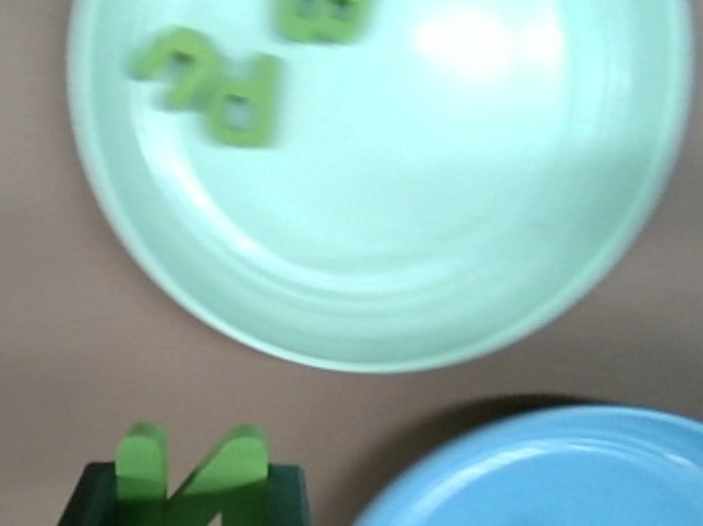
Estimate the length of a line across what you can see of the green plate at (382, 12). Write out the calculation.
Physical size ≈ 19.9 cm
Edge pixels: (70, 63), (690, 63)
Apparent size = 690 − 70 = 620 px
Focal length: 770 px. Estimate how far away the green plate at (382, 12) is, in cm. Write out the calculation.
Depth = focal length × physical size ÷ apparent size = 770 × 19.9 ÷ 620 = 24.7 cm
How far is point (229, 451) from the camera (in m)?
0.150
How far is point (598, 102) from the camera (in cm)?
26.2
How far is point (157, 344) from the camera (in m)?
0.289
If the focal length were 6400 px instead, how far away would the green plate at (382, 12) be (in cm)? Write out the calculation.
Depth = focal length × physical size ÷ apparent size = 6400 × 19.9 ÷ 620 = 205.4 cm
